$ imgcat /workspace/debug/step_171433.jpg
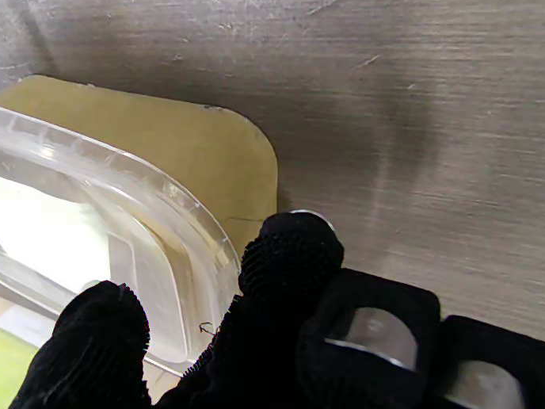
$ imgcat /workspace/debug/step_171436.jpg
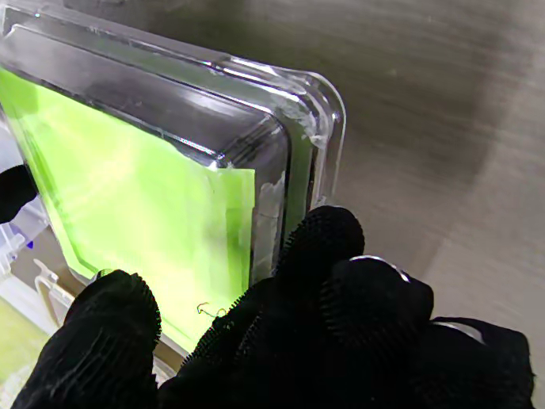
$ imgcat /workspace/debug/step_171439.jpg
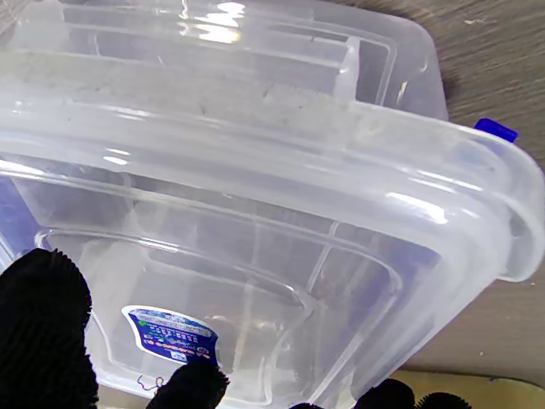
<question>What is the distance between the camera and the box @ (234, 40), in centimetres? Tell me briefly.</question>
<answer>Close to 12.5 centimeters.</answer>
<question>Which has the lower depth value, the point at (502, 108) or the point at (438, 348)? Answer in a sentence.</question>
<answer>The point at (502, 108) sits closer.</answer>
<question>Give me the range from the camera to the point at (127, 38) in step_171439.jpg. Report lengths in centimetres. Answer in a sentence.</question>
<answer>That's 12.4 centimeters.</answer>
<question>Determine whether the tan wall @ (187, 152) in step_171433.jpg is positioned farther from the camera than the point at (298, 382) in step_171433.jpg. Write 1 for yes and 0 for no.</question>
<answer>1</answer>
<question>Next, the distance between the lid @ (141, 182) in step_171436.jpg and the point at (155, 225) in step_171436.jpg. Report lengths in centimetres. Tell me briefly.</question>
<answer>Straight line: 1.8 centimeters.</answer>
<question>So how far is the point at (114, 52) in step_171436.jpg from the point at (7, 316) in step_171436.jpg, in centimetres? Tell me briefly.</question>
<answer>~53.7 centimeters</answer>
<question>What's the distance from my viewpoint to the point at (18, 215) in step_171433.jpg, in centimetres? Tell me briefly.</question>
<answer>Around 17.6 centimeters.</answer>
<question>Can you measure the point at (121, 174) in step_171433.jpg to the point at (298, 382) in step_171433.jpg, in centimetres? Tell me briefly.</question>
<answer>7.5 centimeters</answer>
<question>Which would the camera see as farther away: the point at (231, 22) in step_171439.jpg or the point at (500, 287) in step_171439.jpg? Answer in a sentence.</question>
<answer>The point at (500, 287) in step_171439.jpg lies farther out.</answer>
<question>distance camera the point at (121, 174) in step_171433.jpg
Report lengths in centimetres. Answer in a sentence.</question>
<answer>It's 12.3 centimeters away.</answer>
